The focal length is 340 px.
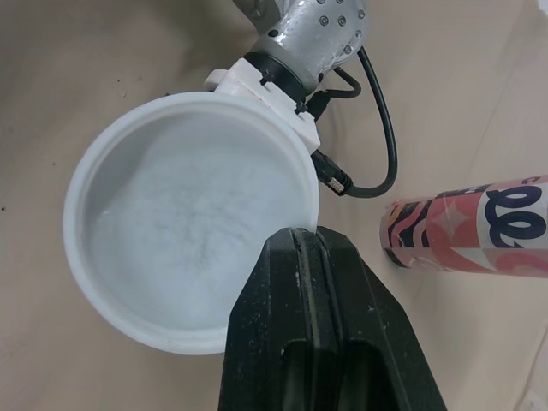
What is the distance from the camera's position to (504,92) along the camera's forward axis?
407 mm

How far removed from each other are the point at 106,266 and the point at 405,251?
249 mm

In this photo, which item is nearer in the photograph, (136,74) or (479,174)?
(136,74)

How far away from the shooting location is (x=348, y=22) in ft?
0.65

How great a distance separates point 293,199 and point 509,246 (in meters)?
0.18

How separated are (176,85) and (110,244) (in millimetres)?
172

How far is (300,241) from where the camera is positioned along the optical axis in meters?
0.08

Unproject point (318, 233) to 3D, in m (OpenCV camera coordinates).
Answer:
(0.011, 0.007, 0.086)

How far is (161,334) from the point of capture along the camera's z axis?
0.306 feet

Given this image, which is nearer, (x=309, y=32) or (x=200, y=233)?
(x=200, y=233)

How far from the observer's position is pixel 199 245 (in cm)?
11.2

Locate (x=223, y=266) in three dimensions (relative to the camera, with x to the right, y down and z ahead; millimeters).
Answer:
(-17, 20, 112)

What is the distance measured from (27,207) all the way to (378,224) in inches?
10.30

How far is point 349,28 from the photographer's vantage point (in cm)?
19.9

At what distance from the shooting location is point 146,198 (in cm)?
10.5

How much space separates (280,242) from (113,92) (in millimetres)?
195

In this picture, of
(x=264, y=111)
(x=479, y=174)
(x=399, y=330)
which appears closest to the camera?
(x=399, y=330)

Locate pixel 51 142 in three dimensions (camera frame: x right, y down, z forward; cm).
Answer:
(-13.5, -3.9, 20.1)

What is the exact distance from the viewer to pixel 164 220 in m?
0.11

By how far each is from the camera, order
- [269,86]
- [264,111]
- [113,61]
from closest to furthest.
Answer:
[264,111]
[269,86]
[113,61]

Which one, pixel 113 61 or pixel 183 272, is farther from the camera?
pixel 113 61

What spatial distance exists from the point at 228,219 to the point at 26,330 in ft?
0.52

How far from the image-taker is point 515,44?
425 millimetres
